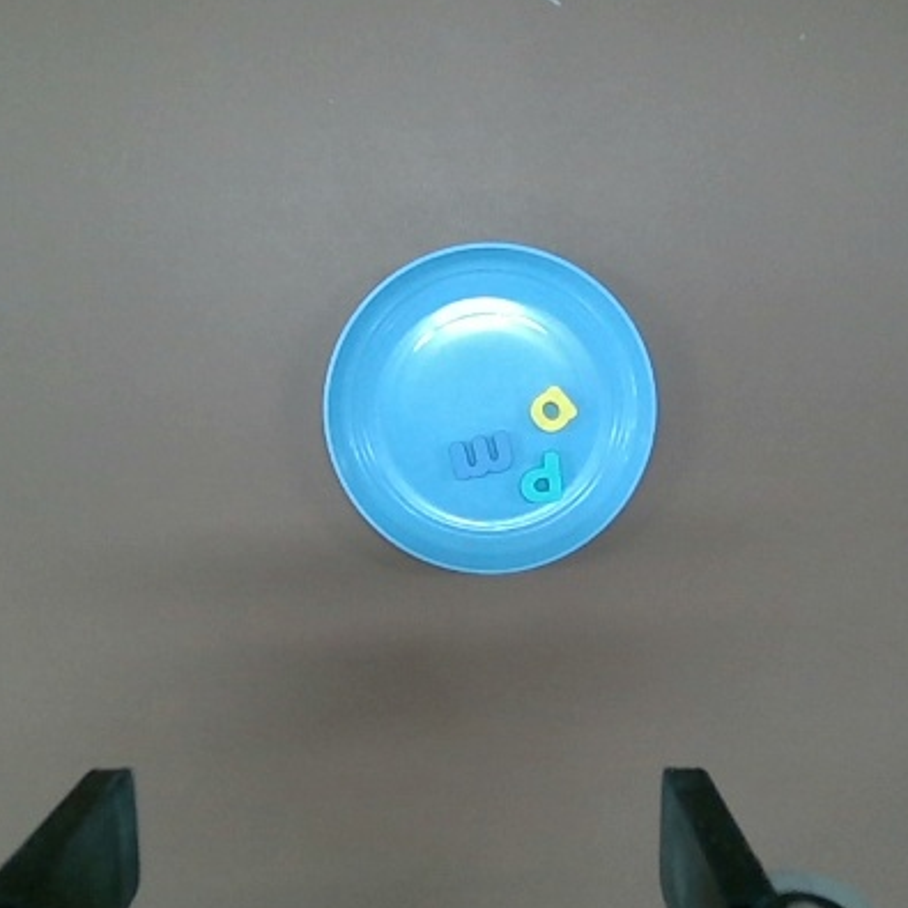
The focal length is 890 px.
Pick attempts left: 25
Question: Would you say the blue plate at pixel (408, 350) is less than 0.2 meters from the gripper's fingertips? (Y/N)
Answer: N.

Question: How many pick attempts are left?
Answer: 25 pick attempts

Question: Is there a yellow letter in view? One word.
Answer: Yes

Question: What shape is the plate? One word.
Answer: Round

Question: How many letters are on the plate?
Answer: There are three letters on the plate.

